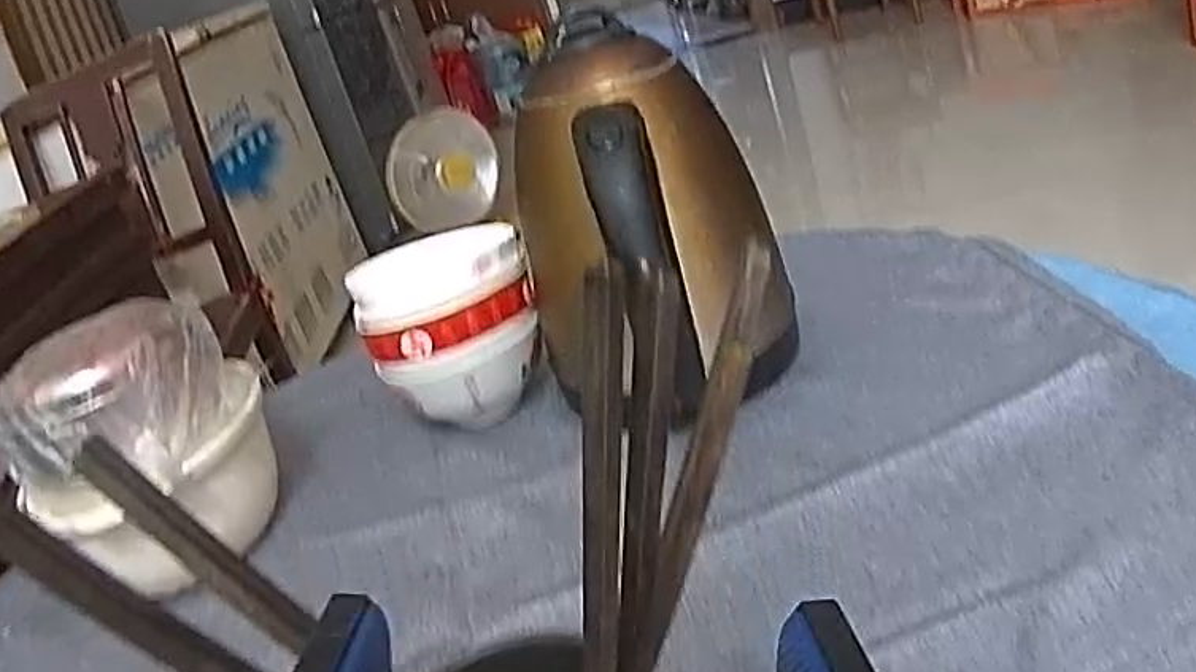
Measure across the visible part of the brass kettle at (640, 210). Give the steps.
Physical size ≈ 13.6 cm
Opposite edges: (526, 249), (749, 174)
Size in pixels = √((749 - 526)² + (249 - 174)²) = 235 px
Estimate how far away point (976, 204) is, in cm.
217.2
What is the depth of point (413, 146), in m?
2.632
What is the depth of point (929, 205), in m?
2.241
